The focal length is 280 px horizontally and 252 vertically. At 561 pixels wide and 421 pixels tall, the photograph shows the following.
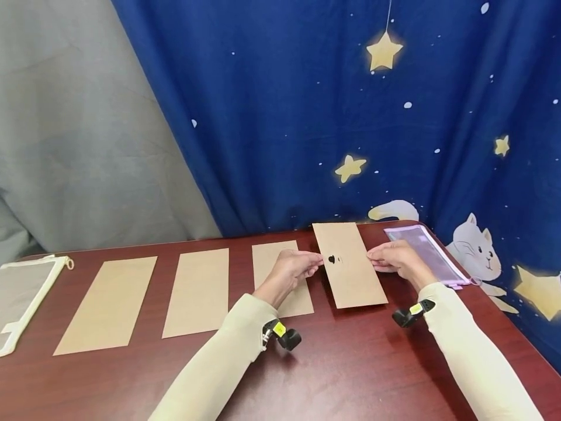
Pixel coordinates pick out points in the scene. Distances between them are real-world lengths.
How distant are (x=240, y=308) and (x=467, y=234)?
524 mm

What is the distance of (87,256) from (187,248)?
8.12 inches

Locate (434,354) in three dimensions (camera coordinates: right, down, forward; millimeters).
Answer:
(247, 256, 418)

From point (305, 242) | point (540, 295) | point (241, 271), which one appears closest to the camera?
point (540, 295)

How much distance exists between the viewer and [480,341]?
0.359 metres

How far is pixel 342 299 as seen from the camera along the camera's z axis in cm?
50.0

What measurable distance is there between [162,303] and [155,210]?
21.5 centimetres

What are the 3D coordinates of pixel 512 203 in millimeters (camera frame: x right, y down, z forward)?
(404, -13, 440)

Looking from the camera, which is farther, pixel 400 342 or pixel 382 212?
pixel 382 212

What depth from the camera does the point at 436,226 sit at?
70.2 cm

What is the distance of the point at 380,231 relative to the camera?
0.722 meters

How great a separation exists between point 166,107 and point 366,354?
0.567m

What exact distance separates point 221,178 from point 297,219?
222 mm

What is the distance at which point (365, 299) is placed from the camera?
20.03 inches

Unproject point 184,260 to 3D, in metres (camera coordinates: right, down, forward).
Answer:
(-0.214, 0.126, 0.653)

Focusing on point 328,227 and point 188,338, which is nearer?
point 188,338

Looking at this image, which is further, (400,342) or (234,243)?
(234,243)

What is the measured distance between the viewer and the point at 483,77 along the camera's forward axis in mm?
485

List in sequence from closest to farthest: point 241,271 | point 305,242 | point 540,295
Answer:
point 540,295 → point 241,271 → point 305,242

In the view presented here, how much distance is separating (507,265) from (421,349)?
240mm

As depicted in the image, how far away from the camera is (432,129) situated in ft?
1.860

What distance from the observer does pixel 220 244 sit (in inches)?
27.46

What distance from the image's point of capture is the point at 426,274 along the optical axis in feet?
1.453
